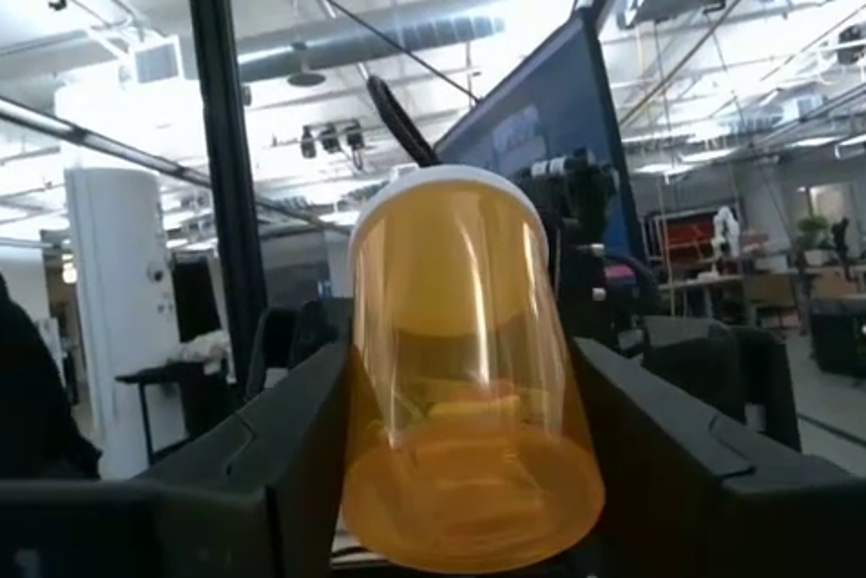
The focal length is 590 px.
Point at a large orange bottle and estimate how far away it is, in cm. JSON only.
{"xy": [471, 499], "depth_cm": 8.2}
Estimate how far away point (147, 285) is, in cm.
391.4
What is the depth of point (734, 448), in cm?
6.6
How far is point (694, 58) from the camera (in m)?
4.380
